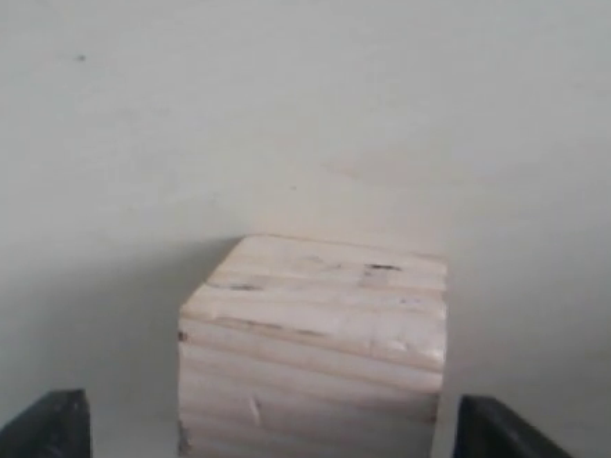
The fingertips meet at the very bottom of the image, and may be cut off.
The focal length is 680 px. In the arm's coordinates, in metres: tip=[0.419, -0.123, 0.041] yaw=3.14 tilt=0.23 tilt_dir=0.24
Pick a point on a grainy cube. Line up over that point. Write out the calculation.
Grainy cube: pixel (309, 399)
Where the gripper would land: (295, 401)
Gap right in the image ≈ 0.003 m
Gap up in the image ≈ 0.001 m
Image right, in the arm's axes = (cos(yaw), sin(yaw)) = (cos(3.14), sin(3.14)) = (-1.000, 0.002)
Image up, in the arm's axes = (-sin(yaw), cos(yaw)) = (-0.002, -1.000)
Move = gap right * image right + gap up * image up = 0.003 * (-1.000, 0.002) + 0.001 * (-0.002, -1.000) = (-0.003, -0.001) m
New position = tip + move = (0.419, -0.123) + (-0.003, -0.001) = (0.416, -0.124) m
Distance to move = sqrt((-0.003)^2 + (-0.001)^2) = 0.003 m
Lined up before moving (within 0.02 m)? 0.003 < 0.02, so yes
